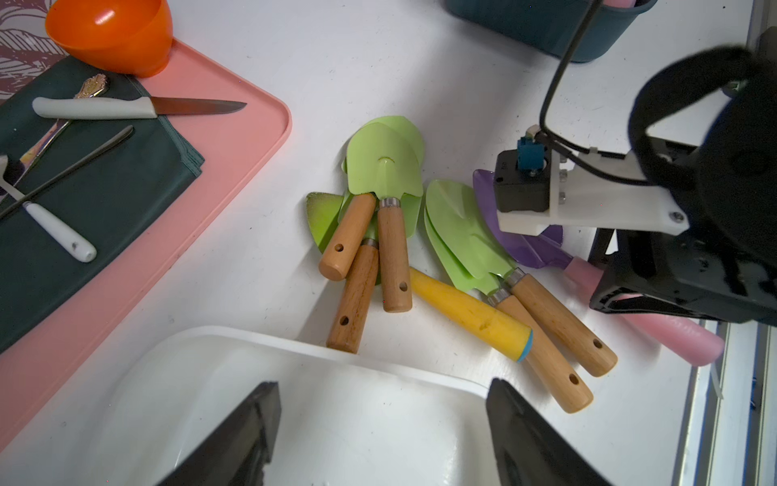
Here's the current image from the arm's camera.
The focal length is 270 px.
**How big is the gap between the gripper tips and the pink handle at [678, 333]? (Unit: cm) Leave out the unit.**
22.4

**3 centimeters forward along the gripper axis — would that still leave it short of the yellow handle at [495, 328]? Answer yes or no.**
Yes

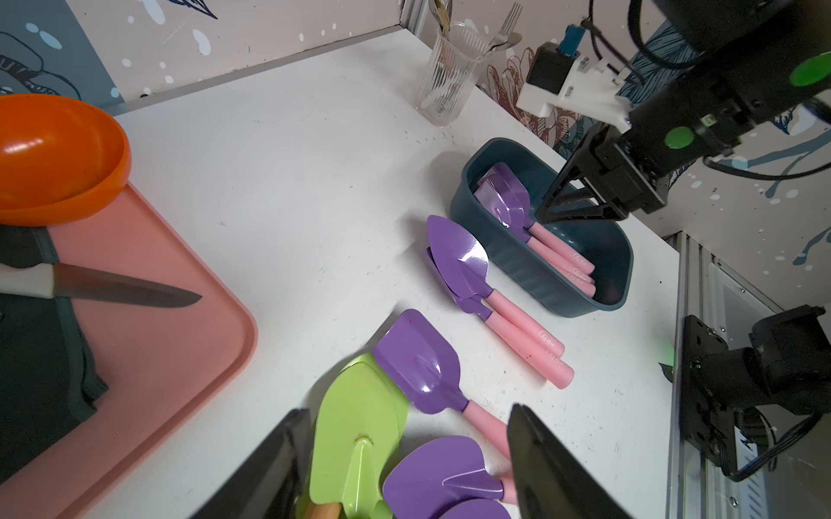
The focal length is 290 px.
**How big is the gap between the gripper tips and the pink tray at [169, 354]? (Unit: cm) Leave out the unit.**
23.6

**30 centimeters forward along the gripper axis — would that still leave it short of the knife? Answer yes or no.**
No

